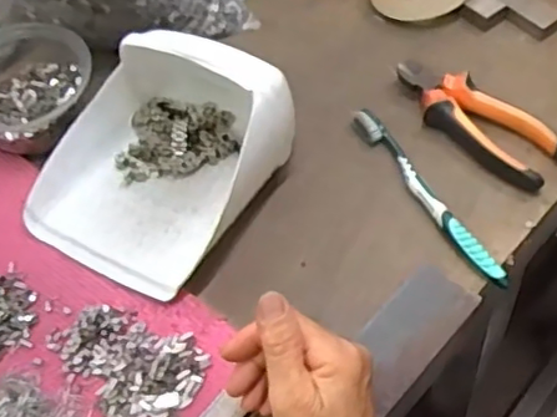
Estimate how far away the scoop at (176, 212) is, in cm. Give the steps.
Edge pixels: (237, 48), (95, 271)
Actual size across the view ≈ 19.2 cm
Apparent size = √((237 − 95)² + (271 − 48)²) = 264 px
Focal length ≈ 720 px
Depth = focal length × actual size / apparent size = 720 × 19.2 / 264 = 52.4 cm
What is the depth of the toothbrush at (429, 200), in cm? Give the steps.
Edge pixels: (356, 112), (503, 287)
Actual size across the view ≈ 16.9 cm
Apparent size = √((503 − 356)² + (287 − 112)²) = 229 px
Depth = focal length × actual size / apparent size = 720 × 16.9 / 229 = 53.1 cm
